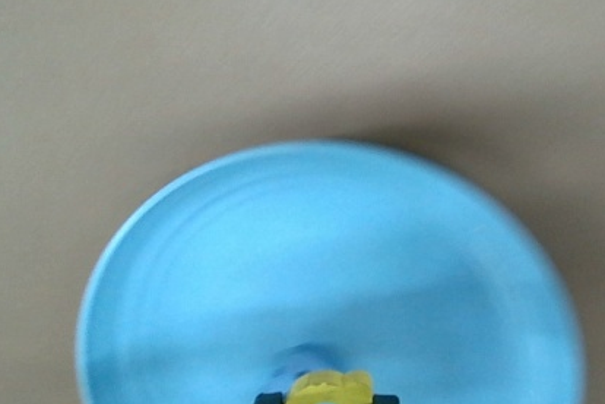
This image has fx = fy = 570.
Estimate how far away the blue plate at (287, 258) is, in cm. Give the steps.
True size ≈ 18.7 cm
Edge pixels: (80, 316), (571, 312)
Size in the image = √((571 - 80)² + (316 - 312)²) = 491 px
Depth = focal length · true size / size in the image = 570 · 18.7 / 491 = 21.7 cm
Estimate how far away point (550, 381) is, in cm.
22.0
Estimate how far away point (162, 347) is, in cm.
23.8
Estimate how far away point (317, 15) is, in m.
0.208
